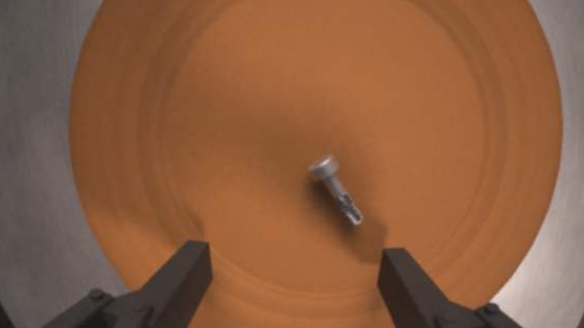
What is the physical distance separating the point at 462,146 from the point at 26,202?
0.868ft

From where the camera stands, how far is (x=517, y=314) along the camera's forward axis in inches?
5.04

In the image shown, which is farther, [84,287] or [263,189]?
[84,287]

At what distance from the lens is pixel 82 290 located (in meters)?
0.135

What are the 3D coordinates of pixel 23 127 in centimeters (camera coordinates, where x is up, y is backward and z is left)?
(2.3, -11.5, 17.6)

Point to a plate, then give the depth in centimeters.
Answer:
(294,90), 10.4 centimeters

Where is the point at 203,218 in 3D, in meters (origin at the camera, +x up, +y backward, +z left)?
(-0.024, -0.115, 0.039)

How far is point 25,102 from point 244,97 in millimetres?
153

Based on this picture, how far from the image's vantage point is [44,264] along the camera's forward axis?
0.441 feet

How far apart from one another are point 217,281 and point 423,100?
0.122 meters

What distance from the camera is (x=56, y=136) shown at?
0.378 ft

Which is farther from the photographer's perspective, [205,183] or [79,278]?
[79,278]

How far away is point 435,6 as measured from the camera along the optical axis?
0.303 feet

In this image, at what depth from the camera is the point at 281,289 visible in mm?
120

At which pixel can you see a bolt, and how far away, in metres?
(335, 187), 0.101 metres

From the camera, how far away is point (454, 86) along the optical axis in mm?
100

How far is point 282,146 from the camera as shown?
10.8cm

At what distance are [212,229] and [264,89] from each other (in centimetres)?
6.5
